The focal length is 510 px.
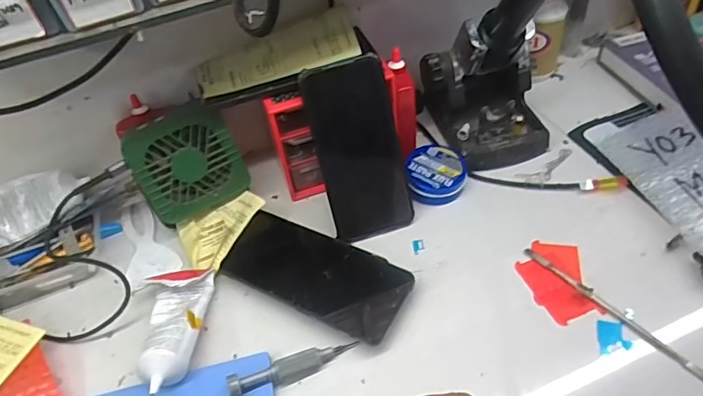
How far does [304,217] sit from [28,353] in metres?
0.265

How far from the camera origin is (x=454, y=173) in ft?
1.683

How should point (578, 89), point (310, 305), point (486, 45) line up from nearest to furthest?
point (310, 305) → point (486, 45) → point (578, 89)

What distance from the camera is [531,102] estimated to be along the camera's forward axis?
628 millimetres

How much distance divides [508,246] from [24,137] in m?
0.479

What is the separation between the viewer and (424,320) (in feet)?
1.407

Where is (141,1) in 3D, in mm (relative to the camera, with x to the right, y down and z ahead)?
(-142, -132, 344)

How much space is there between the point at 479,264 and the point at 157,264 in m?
0.309

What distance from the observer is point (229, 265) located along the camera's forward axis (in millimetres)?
467

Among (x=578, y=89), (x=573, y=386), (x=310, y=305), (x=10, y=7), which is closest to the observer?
(x=10, y=7)

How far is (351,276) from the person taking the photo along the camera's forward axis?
0.447m

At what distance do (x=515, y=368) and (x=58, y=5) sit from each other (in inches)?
16.23

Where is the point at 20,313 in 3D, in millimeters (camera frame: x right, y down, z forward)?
(-301, 105, 464)

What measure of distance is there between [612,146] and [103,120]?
516mm

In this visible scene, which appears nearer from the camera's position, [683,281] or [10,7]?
[10,7]

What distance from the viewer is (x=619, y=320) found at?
0.409 meters

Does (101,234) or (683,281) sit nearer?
(683,281)

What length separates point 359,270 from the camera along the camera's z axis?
45.0 centimetres

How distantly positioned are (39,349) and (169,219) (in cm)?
15.3

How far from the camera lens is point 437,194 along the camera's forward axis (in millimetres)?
502

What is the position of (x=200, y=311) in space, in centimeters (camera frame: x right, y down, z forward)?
(-13.1, 9.9, 44.2)

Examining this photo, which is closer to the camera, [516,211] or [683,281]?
[683,281]

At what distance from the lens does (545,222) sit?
19.23 inches
